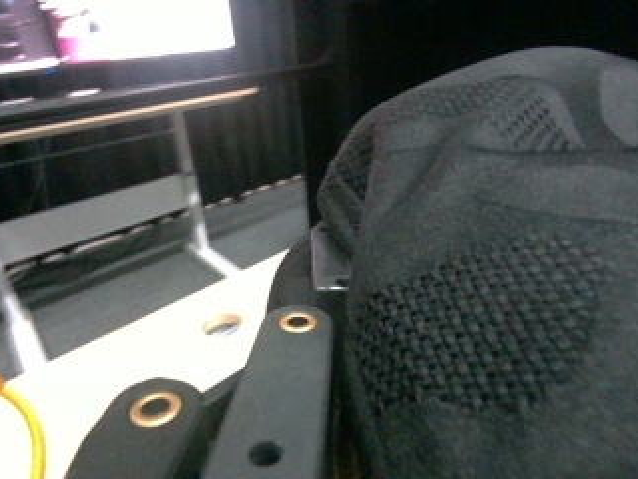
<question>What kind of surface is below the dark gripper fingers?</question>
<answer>It is a plain white tabletop with a round hole in it.</answer>
<question>Estimate how far from the lens point (x=190, y=278) is.</question>
<answer>1.80 metres or so.</answer>
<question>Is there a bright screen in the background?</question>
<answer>Yes, there is a bright screen at the upper left.</answer>
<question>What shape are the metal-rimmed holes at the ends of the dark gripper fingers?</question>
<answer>Round, like small rings</answer>
